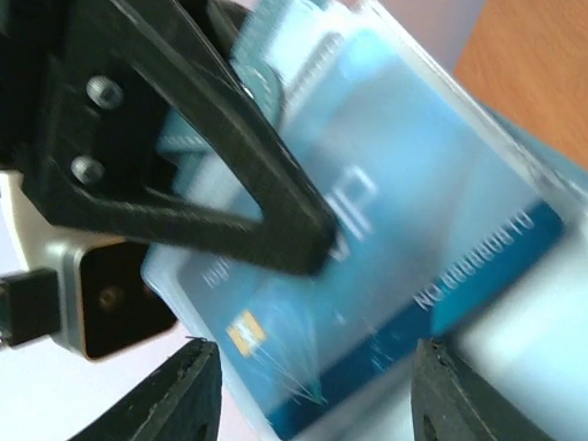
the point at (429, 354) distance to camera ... 9 cm
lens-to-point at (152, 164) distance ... 13 cm
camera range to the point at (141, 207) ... 12 cm
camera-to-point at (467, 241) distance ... 8 cm
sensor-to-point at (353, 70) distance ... 9 cm
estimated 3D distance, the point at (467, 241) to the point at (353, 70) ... 4 cm
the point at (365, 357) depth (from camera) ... 10 cm
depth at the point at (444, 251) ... 9 cm
